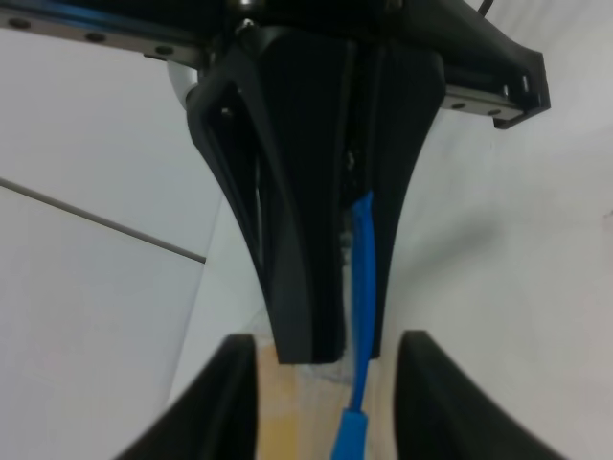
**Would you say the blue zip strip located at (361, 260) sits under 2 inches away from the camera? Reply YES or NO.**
NO

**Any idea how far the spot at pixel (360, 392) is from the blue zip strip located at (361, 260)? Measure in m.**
approx 0.026 meters

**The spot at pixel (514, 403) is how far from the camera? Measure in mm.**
Somewhere near 91 millimeters.

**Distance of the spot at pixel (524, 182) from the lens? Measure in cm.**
It's about 26.5 centimeters away.

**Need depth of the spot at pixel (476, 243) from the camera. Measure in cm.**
About 27.2 centimeters.

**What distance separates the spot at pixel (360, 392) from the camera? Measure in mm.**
It's about 114 millimeters away.

